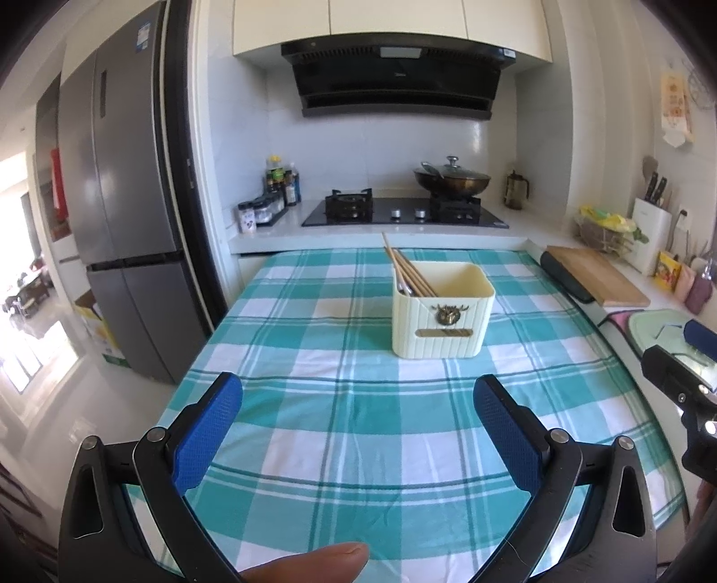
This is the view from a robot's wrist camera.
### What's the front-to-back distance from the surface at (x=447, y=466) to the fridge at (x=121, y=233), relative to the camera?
52.6 centimetres

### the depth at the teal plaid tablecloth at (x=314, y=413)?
37.1 centimetres

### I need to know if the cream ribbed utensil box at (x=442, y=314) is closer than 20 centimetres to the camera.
nope

